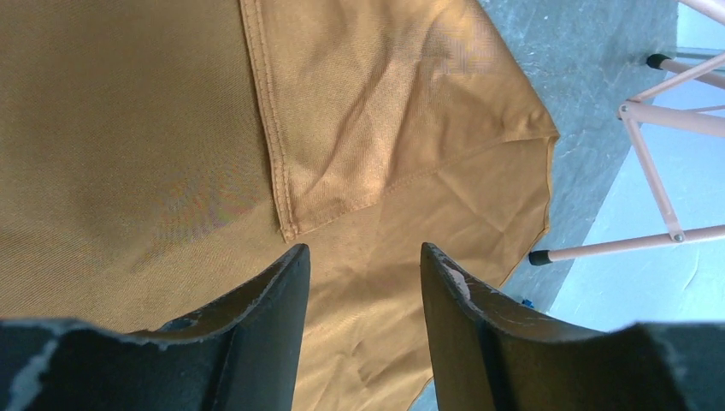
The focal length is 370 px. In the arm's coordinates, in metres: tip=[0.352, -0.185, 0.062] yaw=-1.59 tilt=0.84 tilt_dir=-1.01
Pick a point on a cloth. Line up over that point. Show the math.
Cloth: at (227, 128)
Where the gripper would land: (292, 210)
Gap right in the picture ≈ -0.026 m
Gap up in the picture ≈ 0.046 m
Picture right, in the arm's axes = (cos(yaw), sin(yaw)) = (cos(-1.59), sin(-1.59)) = (-0.019, -1.000)
Picture up, in the arm's axes = (-sin(yaw), cos(yaw)) = (1.000, -0.019)
Move = gap right × picture right + gap up × picture up = -0.026 × (-0.019, -1.000) + 0.046 × (1.000, -0.019) = (0.046, 0.025) m
New position = tip + move = (0.352, -0.185) + (0.046, 0.025) = (0.398, -0.160) m
Length of the move = √(0.046² + 0.025²) = 0.052 m
Lined up to begin with (within 0.02 m)? 0.052 ≥ 0.02, so no
